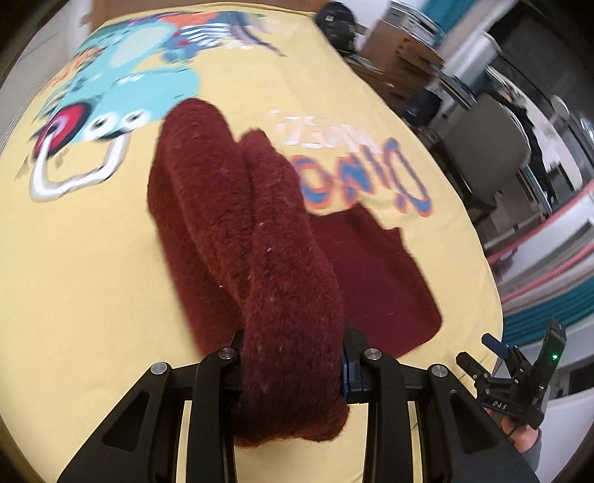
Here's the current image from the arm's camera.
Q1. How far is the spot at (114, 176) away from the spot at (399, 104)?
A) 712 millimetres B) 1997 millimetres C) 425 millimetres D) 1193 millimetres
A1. B) 1997 millimetres

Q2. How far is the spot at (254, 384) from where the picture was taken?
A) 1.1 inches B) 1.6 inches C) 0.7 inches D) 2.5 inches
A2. D) 2.5 inches

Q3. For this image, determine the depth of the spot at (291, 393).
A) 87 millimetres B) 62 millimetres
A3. B) 62 millimetres

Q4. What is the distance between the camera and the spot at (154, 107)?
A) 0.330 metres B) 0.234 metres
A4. A) 0.330 metres

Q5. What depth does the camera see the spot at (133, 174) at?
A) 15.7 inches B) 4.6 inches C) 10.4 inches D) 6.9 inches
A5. C) 10.4 inches

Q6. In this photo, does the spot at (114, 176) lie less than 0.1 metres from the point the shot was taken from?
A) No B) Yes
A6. A) No

